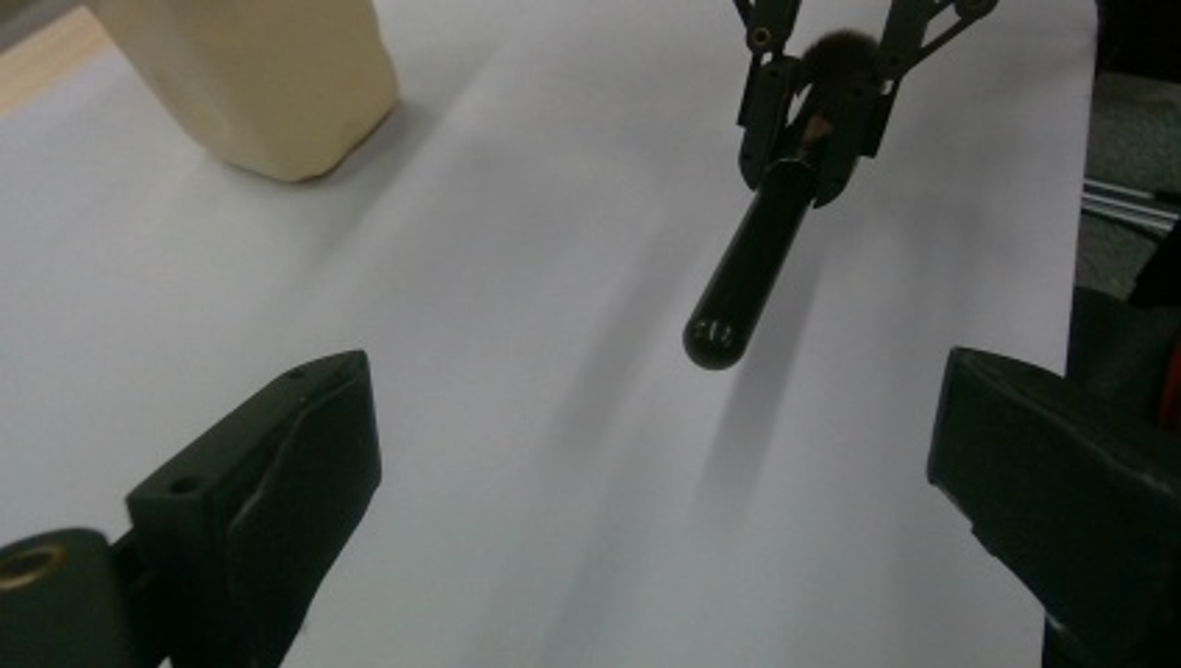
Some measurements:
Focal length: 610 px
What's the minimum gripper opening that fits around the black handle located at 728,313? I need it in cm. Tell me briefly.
The black handle located at 728,313 measures 1.5 cm across.
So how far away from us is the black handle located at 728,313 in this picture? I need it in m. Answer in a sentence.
From where the picture was taken, the black handle located at 728,313 is about 0.154 m away.
